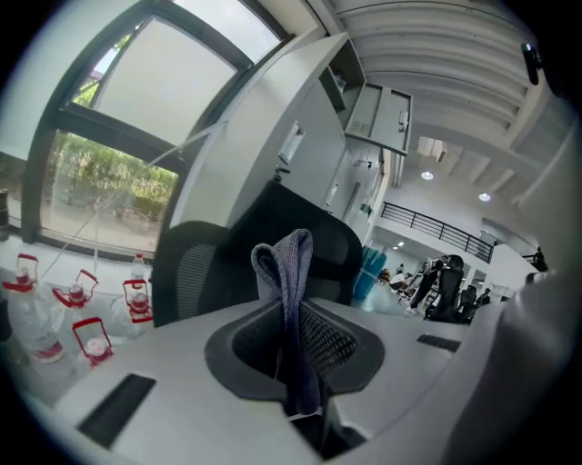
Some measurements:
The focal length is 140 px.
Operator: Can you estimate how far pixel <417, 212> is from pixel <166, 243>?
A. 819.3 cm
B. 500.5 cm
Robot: A.
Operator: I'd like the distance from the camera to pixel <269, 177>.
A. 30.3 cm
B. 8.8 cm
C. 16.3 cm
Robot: A.
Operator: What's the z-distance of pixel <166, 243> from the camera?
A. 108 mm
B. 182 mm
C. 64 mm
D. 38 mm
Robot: B.
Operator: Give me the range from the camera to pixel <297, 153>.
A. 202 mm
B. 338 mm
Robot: B.
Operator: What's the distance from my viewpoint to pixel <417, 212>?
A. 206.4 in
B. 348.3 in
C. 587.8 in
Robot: A.
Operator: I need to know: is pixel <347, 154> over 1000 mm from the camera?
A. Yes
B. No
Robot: B.
